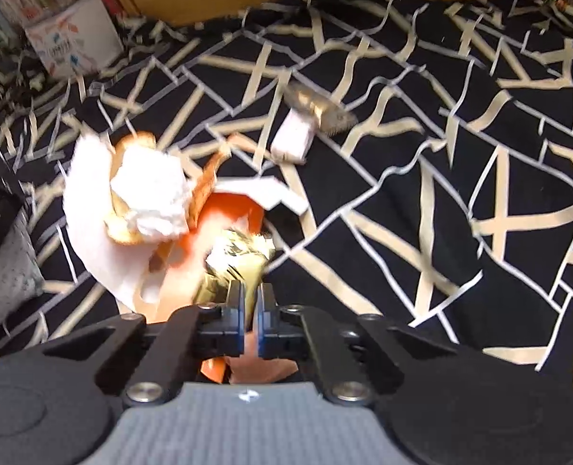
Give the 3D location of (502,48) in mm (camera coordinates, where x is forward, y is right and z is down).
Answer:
(257, 211, -167)

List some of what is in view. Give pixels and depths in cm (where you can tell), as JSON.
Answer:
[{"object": "white tissue wad", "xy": [154, 197], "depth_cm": 19.1}, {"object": "crumpled gold foil wrapper", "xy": [234, 254]}, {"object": "white box", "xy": [73, 35], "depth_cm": 33.4}, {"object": "silver wrapper", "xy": [320, 106], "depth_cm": 24.6}]

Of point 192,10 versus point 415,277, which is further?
point 192,10

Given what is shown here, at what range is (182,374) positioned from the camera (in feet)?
0.209

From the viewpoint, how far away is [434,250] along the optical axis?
200 millimetres

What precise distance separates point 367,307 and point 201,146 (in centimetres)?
18.1

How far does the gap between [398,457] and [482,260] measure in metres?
0.176

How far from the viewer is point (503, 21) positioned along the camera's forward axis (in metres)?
0.268

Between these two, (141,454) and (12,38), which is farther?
(12,38)

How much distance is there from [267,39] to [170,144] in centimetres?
15.5

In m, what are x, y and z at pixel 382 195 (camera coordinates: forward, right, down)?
(0.228, 0.064, -0.023)

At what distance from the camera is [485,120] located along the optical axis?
233 mm

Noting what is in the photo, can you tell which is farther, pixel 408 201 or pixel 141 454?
pixel 408 201

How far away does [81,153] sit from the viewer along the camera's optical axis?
0.217 meters

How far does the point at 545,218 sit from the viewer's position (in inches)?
7.64

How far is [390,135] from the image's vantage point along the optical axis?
24.5 centimetres

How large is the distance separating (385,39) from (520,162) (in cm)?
17.1

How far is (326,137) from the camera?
25.6 centimetres
